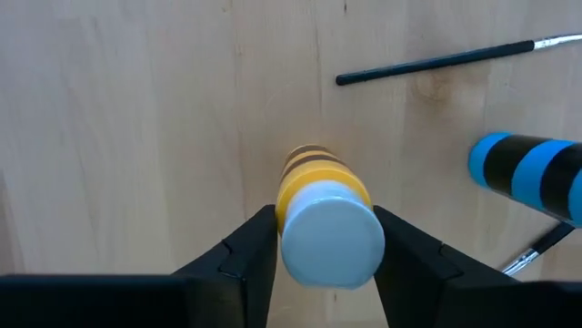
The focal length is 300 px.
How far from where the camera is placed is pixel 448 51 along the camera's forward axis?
160mm

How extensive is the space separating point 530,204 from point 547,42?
0.306 feet

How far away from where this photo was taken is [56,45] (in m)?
0.157

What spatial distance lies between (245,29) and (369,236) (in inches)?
5.13

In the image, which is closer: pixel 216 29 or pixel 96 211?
pixel 216 29

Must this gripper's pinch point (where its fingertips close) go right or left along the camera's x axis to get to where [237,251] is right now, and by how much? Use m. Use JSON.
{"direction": "left", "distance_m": 0.023}

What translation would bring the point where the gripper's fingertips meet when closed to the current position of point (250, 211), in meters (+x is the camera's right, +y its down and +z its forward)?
(-0.036, 0.008, 0.068)

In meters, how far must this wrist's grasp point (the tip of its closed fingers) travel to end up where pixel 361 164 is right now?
0.072

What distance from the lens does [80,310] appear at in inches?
1.41

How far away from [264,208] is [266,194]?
7.3 cm

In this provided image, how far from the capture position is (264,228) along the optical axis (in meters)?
0.084

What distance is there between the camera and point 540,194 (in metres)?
0.122

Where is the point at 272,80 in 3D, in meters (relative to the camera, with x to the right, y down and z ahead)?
(-0.012, -0.047, 0.162)

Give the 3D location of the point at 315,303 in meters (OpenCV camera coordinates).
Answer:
(0.014, 0.089, 0.191)

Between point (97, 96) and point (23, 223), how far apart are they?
0.308 ft

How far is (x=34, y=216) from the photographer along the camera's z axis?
0.177 metres

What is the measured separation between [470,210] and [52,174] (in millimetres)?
252

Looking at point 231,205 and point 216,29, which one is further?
point 231,205

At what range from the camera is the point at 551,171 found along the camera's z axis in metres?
0.118

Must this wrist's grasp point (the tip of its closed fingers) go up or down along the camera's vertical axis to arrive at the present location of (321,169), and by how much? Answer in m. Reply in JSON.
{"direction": "up", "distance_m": 0.018}

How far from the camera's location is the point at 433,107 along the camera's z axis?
166 millimetres

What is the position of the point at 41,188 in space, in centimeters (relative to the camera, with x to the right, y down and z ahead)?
(-15.0, 1.3, 17.3)

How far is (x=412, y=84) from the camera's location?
0.163 metres

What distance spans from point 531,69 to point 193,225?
21.4 centimetres
